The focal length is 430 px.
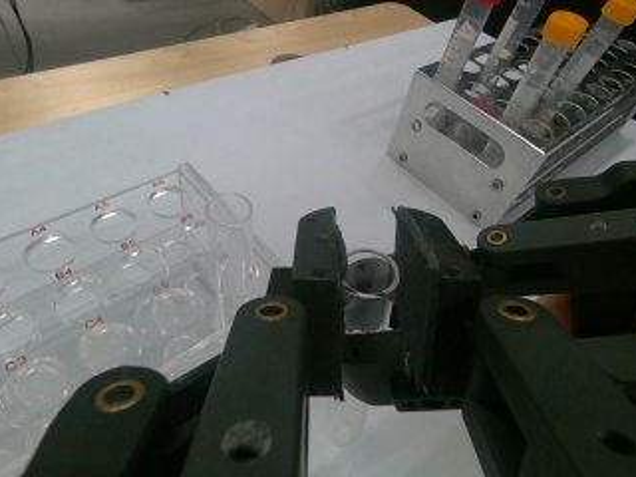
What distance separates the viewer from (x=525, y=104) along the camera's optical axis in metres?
0.273

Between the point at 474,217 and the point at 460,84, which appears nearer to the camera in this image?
the point at 460,84

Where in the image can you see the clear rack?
(50, 318)

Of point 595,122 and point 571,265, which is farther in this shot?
point 595,122

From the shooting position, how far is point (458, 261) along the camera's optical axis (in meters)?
0.083

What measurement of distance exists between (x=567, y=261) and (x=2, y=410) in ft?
0.531

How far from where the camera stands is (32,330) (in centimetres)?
13.9

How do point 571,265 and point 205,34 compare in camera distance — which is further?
point 205,34

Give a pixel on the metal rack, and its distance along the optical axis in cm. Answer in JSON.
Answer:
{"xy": [503, 132], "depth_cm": 26.1}

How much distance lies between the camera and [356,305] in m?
0.104

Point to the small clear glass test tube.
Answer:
(366, 287)

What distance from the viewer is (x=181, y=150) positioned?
309 mm

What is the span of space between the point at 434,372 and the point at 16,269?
0.147 m

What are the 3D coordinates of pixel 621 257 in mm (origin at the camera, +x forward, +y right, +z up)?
(106, 75, -5)

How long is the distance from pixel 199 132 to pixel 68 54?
1625 mm

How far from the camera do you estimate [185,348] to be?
0.146 metres

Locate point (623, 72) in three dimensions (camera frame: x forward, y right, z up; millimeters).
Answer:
(337, 242, 132)

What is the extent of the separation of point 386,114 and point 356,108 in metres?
0.027

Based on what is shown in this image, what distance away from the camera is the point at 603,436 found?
4.7 centimetres

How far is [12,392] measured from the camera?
12.7 cm
